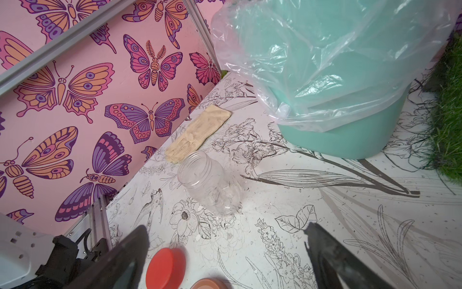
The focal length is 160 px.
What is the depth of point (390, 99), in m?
0.17
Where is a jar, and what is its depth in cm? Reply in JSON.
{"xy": [214, 188], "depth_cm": 27.2}
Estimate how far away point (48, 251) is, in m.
0.29
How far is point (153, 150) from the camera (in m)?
0.71
